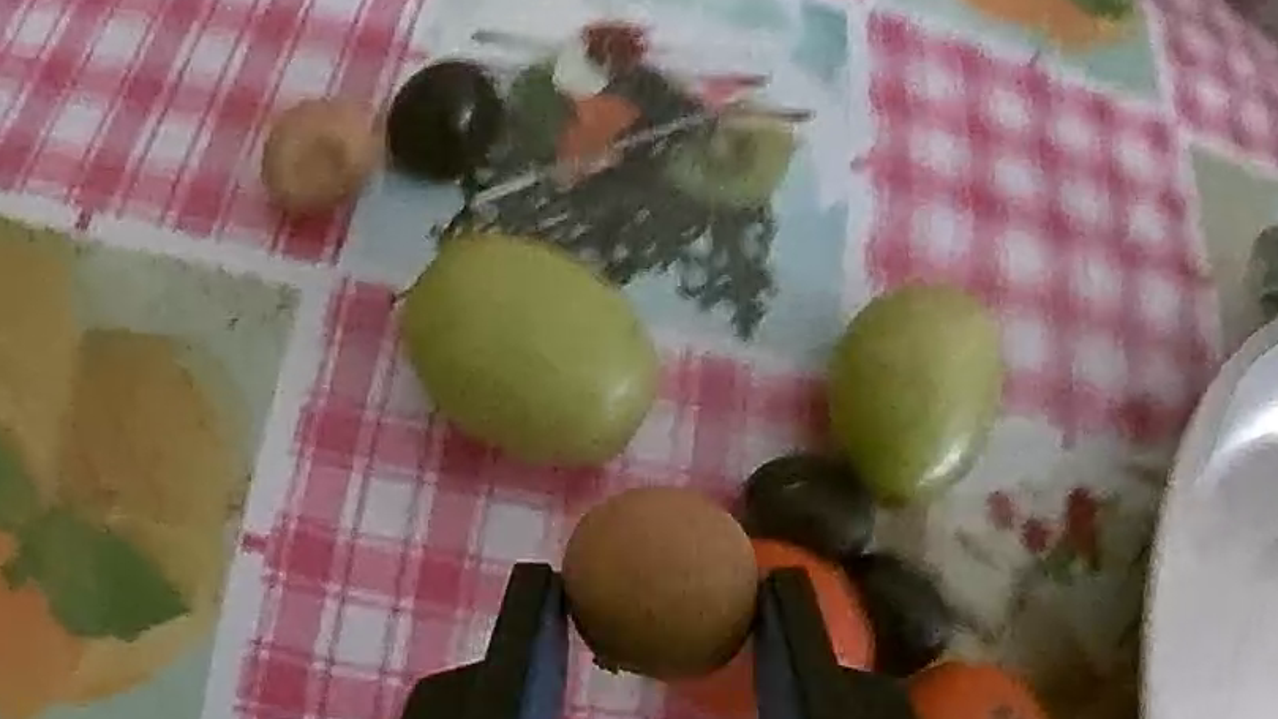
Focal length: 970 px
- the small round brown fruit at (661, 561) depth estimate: 4.4 in
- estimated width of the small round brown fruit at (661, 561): 0.9 in
